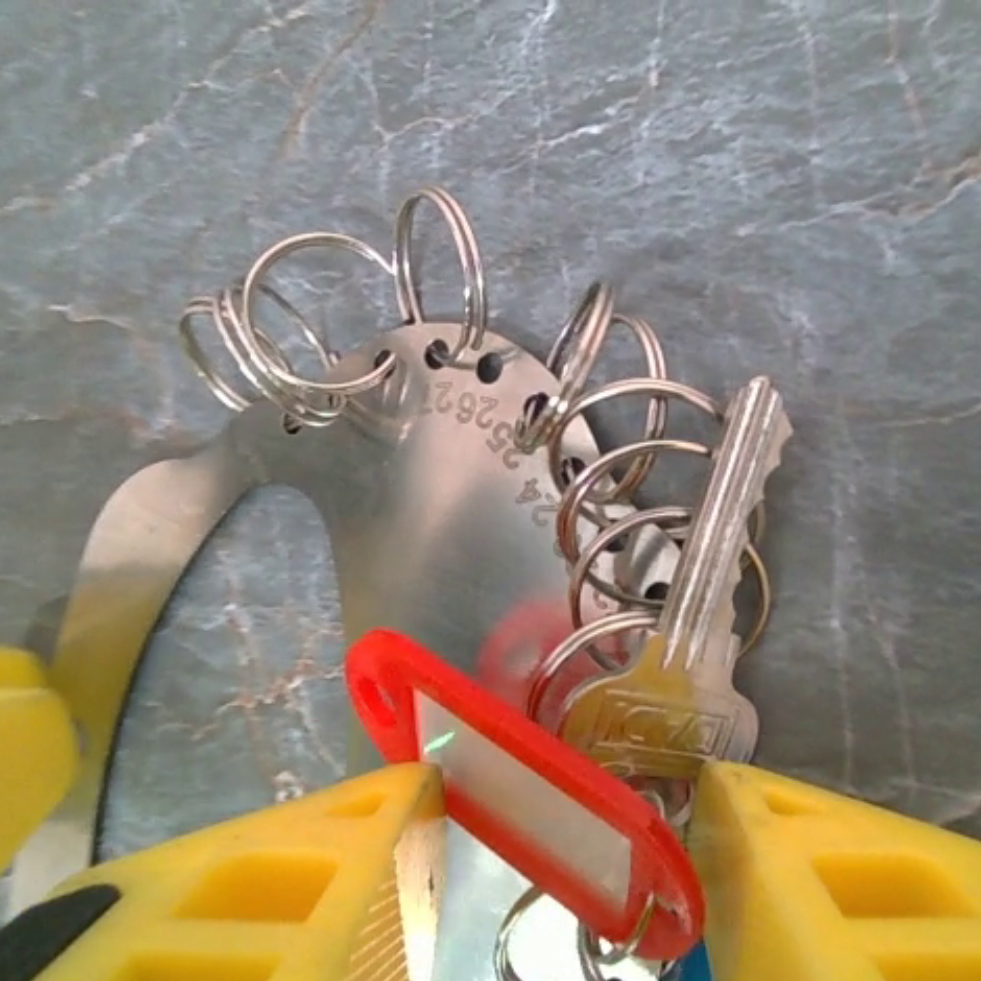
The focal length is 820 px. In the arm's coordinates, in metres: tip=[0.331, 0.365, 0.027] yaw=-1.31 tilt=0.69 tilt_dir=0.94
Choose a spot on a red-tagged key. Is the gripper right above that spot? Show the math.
Red-tagged key: at (524, 783)
Spot straight below the gripper: (575, 801)
Offset right in the image ≈ -0.001 m
Offset up in the image ≈ 0.005 m
Image right, in the arm's axes = (cos(yaw), sin(yaw)) = (cos(-1.31), sin(-1.31)) = (0.258, -0.966)
Image up, in the arm's axes = (-sin(yaw), cos(yaw)) = (0.966, 0.258)
Move = offset right × image right + offset up × image up = -0.001 × (0.258, -0.966) + 0.005 × (0.966, 0.258) = (0.005, 0.002) m
Goal = tip + move = (0.331, 0.365) + (0.005, 0.002) = (0.336, 0.367) m
Distance to move = √(0.005² + 0.002²) = 0.005 m
Lined up (within 0.02 m)? 0.005 < 0.02, so yes
